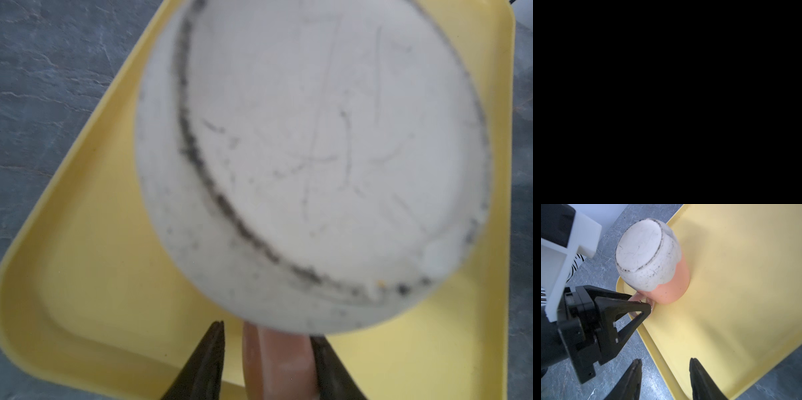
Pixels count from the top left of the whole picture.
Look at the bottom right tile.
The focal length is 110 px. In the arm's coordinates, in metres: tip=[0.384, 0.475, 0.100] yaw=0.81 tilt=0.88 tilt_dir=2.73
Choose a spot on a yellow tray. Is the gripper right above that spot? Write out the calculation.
Yellow tray: at (749, 289)
Where the gripper would land: (684, 355)
Gap right in the image ≈ 0.098 m
Gap up in the image ≈ 0.082 m
Image right, in the arm's axes = (cos(yaw), sin(yaw)) = (cos(0.81), sin(0.81)) = (0.689, 0.724)
Image up, in the arm's axes = (-sin(yaw), cos(yaw)) = (-0.724, 0.689)
Move = gap right × image right + gap up × image up = 0.098 × (0.689, 0.724) + 0.082 × (-0.724, 0.689) = (0.008, 0.127) m
Goal = tip + move = (0.384, 0.475) + (0.008, 0.127) = (0.392, 0.602) m
Distance to move = √(0.008² + 0.127²) = 0.127 m
Lined up (within 0.02 m)? 0.127 ≥ 0.02, so no
